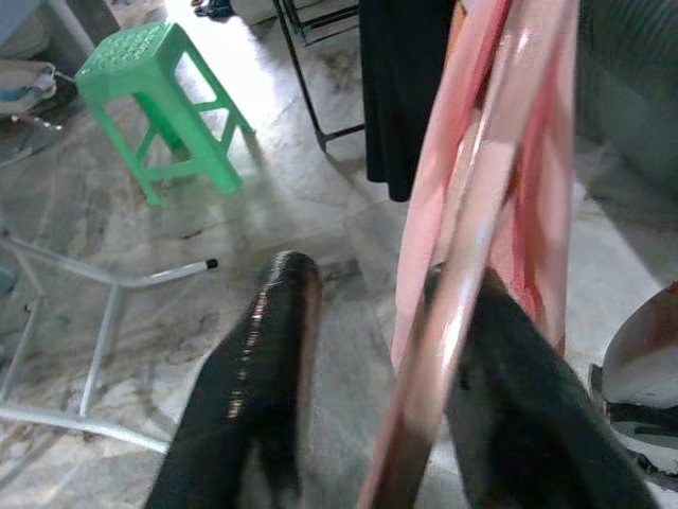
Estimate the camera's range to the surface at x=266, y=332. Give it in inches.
2.7 inches.
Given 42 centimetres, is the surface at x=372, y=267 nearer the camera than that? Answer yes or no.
No.
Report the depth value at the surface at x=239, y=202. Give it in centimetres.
128.3 centimetres.
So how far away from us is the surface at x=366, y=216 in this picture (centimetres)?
112.1 centimetres.
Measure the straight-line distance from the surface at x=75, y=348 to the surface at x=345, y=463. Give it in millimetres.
774 millimetres.
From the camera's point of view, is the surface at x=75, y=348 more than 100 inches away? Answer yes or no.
No.
